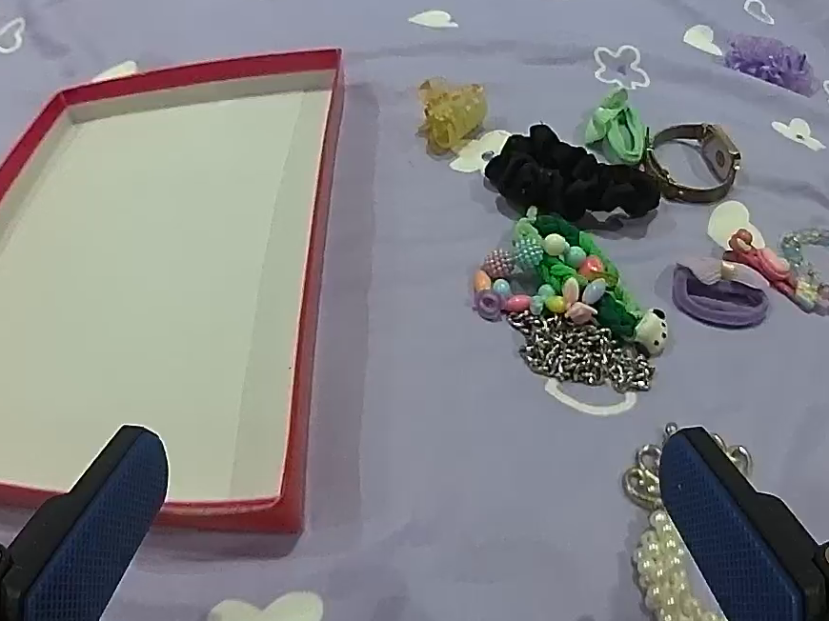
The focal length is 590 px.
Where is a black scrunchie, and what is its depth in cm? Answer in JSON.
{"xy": [544, 172], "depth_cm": 28.6}
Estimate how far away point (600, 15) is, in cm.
44.8
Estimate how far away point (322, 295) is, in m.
0.25
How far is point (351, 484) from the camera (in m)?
0.19
